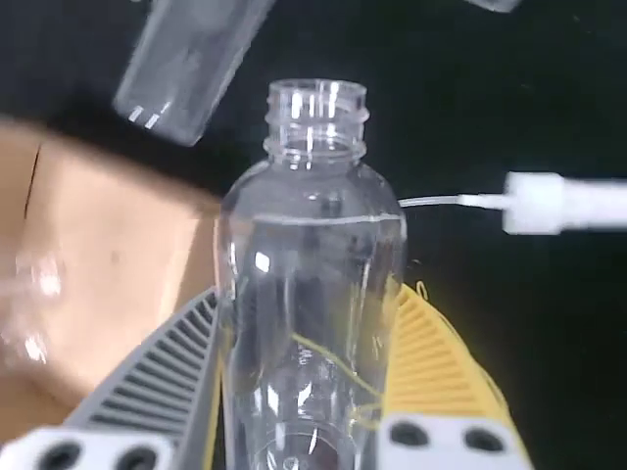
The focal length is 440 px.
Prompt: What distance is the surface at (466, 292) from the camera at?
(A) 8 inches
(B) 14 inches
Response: A

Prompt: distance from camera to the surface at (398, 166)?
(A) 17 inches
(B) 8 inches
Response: B

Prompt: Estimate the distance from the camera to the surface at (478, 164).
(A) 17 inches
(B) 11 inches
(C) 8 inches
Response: C

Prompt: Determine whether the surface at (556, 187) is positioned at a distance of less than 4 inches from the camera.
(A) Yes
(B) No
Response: B

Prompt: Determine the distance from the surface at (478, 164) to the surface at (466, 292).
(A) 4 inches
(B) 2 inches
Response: B

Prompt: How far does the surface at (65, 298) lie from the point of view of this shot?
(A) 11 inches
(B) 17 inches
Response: A

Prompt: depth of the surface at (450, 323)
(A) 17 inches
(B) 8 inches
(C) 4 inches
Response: B

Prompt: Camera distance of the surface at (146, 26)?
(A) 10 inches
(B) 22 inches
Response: A

